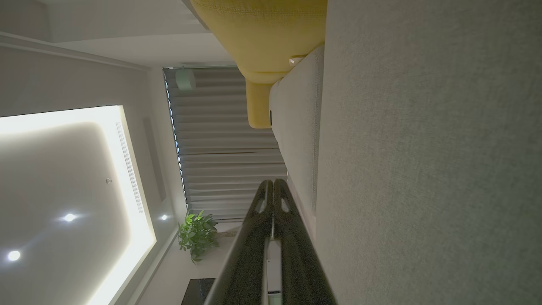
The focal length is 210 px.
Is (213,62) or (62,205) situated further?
(213,62)

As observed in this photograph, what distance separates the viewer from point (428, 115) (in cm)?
14.3

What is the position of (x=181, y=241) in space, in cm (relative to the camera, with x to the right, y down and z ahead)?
(-155.5, 123.8, 357.1)

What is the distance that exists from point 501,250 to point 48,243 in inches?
105.92

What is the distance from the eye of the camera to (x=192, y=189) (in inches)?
169.31

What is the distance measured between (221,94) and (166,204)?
2336 mm

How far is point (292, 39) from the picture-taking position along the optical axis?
24.01 inches

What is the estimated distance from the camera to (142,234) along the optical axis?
3121mm

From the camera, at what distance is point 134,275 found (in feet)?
8.843

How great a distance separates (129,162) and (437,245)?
3.386 metres

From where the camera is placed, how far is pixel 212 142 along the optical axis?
400.5cm

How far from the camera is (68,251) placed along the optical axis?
191.7 cm

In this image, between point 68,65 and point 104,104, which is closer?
point 68,65

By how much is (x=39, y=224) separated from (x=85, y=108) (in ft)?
4.134

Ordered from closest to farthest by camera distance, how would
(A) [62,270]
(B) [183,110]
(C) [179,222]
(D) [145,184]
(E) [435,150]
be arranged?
(E) [435,150]
(A) [62,270]
(D) [145,184]
(B) [183,110]
(C) [179,222]

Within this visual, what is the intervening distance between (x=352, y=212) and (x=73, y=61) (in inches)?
122.11

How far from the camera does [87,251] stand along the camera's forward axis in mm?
2123

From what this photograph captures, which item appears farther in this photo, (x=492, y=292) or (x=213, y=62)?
(x=213, y=62)

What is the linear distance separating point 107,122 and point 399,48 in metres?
3.203

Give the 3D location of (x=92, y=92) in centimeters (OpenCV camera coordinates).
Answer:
(-209.2, -89.8, 235.9)

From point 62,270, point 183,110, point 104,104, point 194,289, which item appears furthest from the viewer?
point 183,110

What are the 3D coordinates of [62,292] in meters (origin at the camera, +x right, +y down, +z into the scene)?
(-1.930, 1.142, 1.807)

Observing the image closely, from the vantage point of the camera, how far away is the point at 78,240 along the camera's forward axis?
2025 mm
